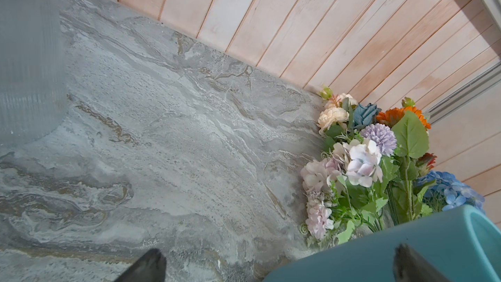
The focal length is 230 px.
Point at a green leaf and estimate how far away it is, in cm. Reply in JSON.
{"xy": [410, 133], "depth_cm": 45.6}
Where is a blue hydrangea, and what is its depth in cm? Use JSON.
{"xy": [456, 192], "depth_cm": 51.9}
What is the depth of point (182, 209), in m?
0.26
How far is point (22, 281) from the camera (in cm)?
16.7
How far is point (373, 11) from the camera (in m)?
0.51
